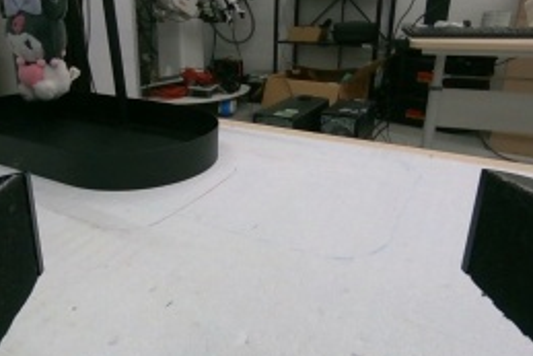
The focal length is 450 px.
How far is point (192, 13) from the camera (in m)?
2.913
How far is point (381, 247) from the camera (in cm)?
25.2
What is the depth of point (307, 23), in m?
3.229
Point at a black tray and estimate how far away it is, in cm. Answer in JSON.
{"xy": [99, 143], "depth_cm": 44.7}
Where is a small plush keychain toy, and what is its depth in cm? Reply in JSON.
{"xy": [36, 11], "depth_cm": 46.2}
